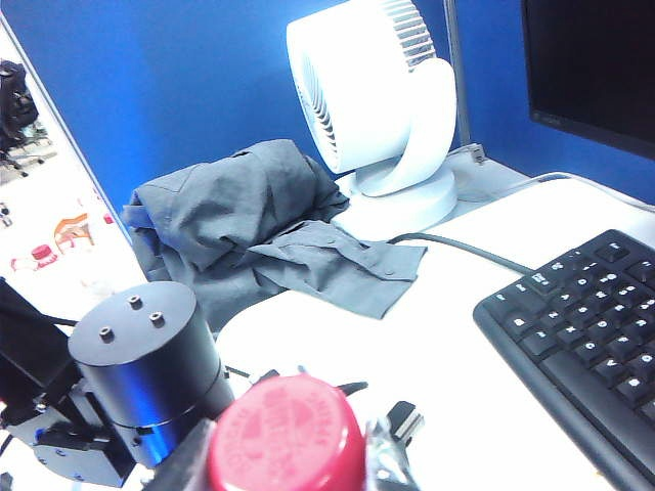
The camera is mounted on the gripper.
> Which direction and how far sideways to align the fingertips with the grey cloth at (257, 226)?
0.085m to the left.
> Along the gripper's forward direction, how far do the fingertips have left to the grey cloth at (257, 226)?
About 0.395m.
> how much distance between gripper fingers and the cap at (288, 435)
About 0.008m.
